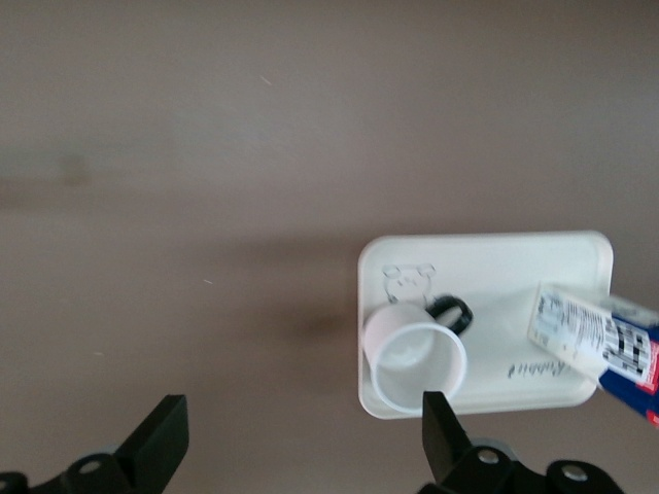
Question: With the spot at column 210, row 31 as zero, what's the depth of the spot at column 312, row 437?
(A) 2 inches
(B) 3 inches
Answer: B

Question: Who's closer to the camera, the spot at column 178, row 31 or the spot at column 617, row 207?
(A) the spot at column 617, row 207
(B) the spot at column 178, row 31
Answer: B

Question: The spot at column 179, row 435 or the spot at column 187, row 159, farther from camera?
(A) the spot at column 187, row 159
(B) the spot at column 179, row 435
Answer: A

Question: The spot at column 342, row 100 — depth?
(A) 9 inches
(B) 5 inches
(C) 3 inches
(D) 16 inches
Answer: D

